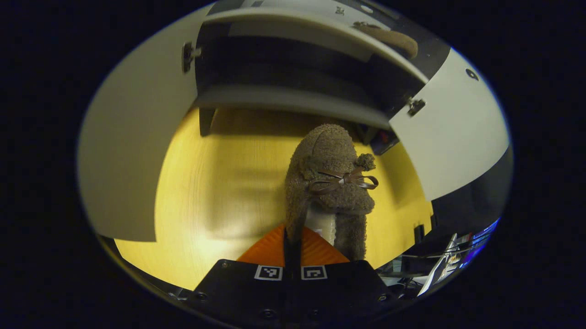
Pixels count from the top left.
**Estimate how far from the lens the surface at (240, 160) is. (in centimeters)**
29.5cm

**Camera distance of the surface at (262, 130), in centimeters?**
35.1cm

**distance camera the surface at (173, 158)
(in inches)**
10.0in

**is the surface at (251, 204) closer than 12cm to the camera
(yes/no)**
no

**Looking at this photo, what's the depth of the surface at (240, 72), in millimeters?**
276mm

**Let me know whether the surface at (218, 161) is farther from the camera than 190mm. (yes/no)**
yes

